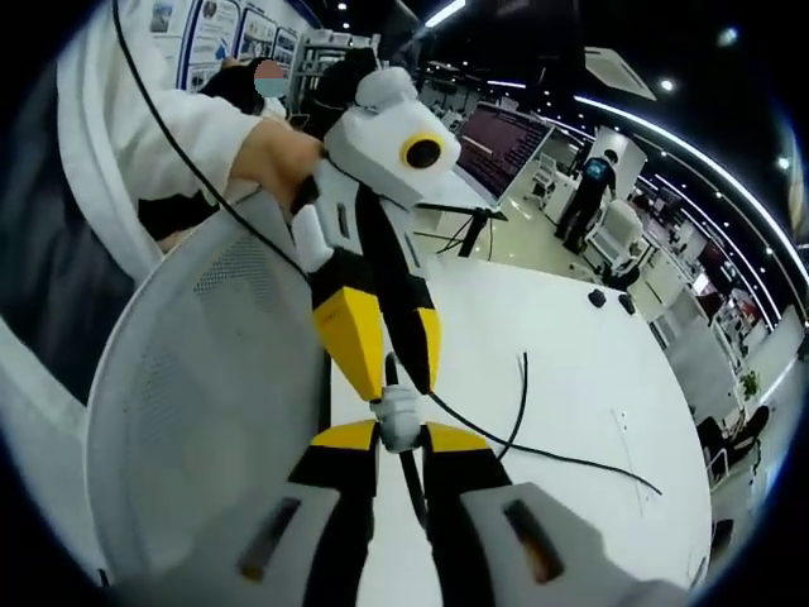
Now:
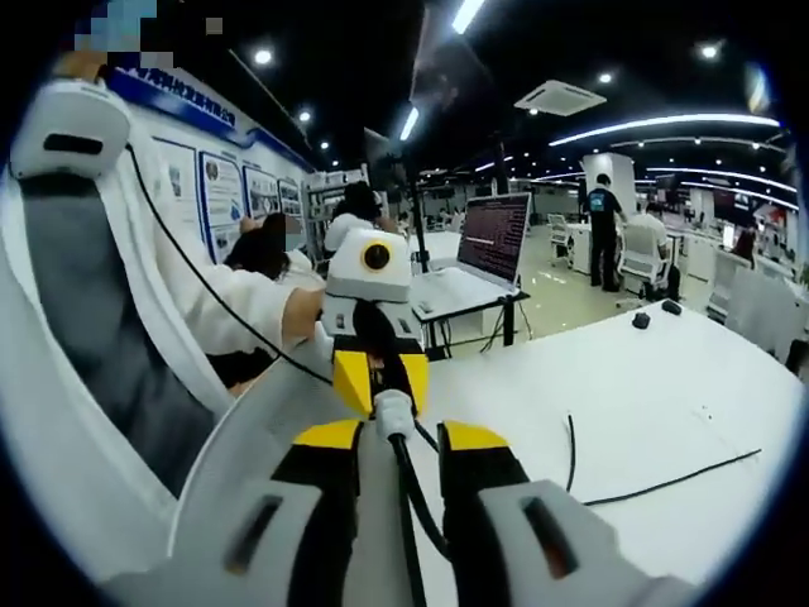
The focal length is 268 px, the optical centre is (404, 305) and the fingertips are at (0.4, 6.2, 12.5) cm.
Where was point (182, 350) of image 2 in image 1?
[107, 202]
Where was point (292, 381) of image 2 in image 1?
[229, 239]
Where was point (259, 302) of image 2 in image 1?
[211, 132]
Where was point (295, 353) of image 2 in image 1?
[241, 204]
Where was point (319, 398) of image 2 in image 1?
[259, 262]
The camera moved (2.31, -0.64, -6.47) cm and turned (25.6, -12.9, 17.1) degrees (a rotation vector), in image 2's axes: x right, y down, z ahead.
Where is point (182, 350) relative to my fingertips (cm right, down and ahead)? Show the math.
Match in image 1: (107, 202)
Lens distortion: too large to triangulate
Estimated depth ~ 20.6 cm
Right of the camera ~ -23.3 cm
Down from the camera ~ 4.8 cm
Offset = (right, down, depth) - fingertips = (-23.3, 4.8, 20.6) - (0.4, 6.2, 12.5) = (-23.7, -1.4, 8.1) cm
If I closed now, would that point be between the fingertips? no
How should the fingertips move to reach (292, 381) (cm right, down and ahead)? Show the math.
Match in image 1: (229, 239)
Lens distortion: too large to triangulate
Estimated depth ~ 29.1 cm
Right of the camera ~ -13.4 cm
Down from the camera ~ 9.1 cm
Offset = (right, down, depth) - fingertips = (-13.4, 9.1, 29.1) - (0.4, 6.2, 12.5) = (-13.8, 2.9, 16.6) cm
If I closed now, would that point be between the fingertips? no
